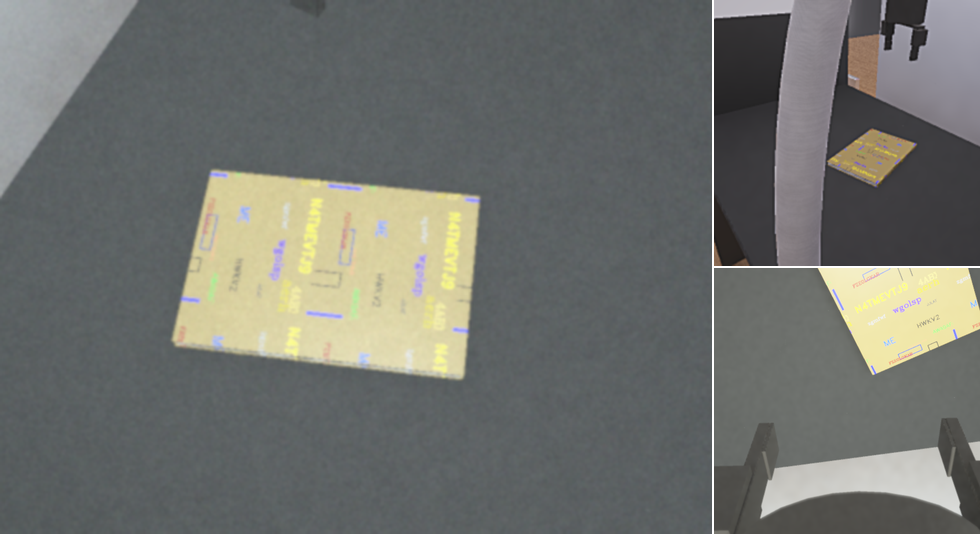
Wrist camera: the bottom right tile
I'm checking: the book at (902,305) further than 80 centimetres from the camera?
nope
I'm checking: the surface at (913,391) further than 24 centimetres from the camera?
yep
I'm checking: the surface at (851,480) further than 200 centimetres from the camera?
nope
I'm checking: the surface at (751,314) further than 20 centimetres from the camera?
yep
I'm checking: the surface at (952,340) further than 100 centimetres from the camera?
nope
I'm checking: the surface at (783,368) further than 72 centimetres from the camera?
nope
